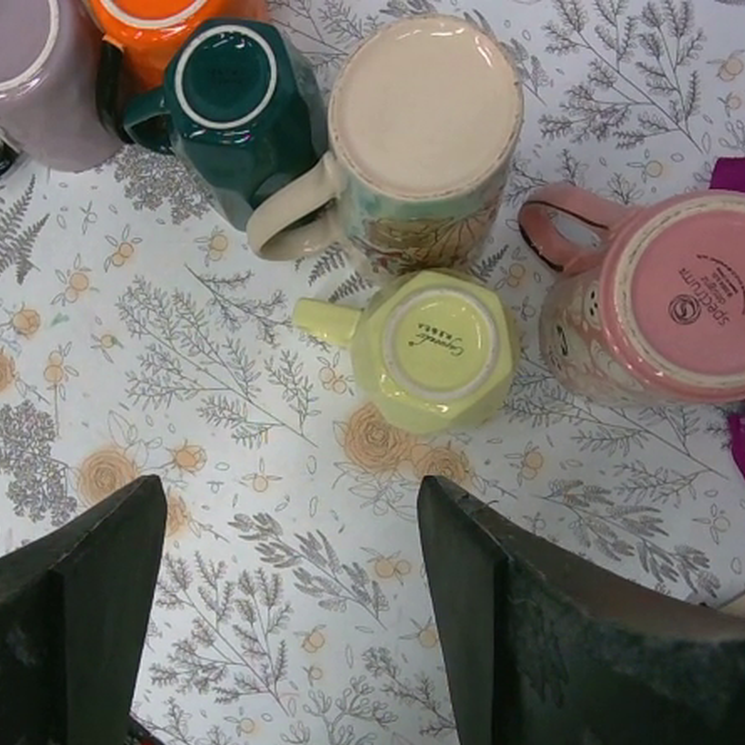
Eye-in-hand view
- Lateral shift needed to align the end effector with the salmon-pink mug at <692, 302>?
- 161 mm right
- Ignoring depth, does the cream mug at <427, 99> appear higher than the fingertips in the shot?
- Yes
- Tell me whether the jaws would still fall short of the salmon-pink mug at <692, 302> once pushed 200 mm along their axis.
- No
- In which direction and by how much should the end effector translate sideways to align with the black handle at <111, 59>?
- 93 mm left
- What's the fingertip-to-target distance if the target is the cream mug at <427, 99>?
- 179 mm
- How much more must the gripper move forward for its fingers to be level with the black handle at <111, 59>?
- 277 mm
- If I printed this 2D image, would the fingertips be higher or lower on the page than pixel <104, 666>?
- Higher
